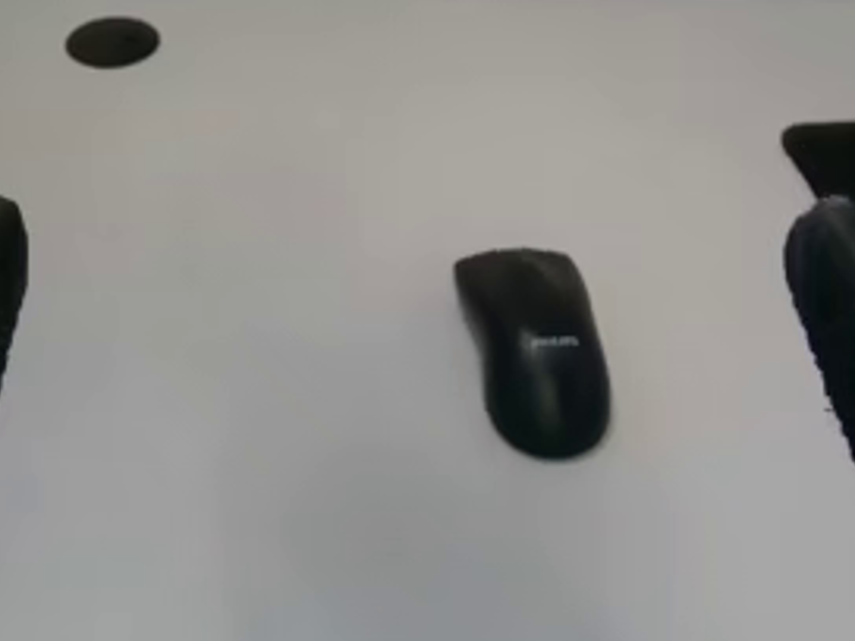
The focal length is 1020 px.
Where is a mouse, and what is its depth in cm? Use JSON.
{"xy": [523, 293], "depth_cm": 45.4}
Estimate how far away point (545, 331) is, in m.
0.436
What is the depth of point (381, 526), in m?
0.405
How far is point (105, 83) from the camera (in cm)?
61.2
